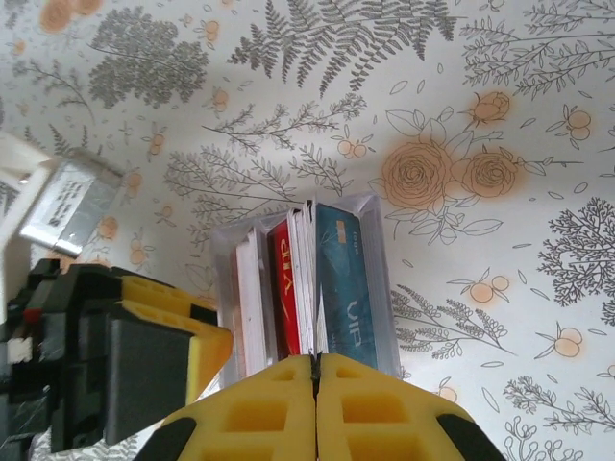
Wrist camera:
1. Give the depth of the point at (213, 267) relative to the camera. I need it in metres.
approximately 0.258 metres
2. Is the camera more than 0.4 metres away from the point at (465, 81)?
no
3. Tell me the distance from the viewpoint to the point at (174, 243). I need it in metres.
approximately 0.277 metres
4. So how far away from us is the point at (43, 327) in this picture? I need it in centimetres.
approximately 14.6 centimetres
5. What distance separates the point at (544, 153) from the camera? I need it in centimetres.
approximately 20.5 centimetres
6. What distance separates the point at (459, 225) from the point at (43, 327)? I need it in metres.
approximately 0.207 metres
